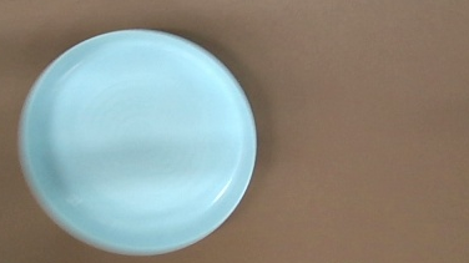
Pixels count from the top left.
**Question:** Confirm or deny: the plate is wider than 37 cm. Return a boolean.
**Answer:** False

**Question:** What's the camera depth reading for the plate, in cm?
**Answer:** 39.1

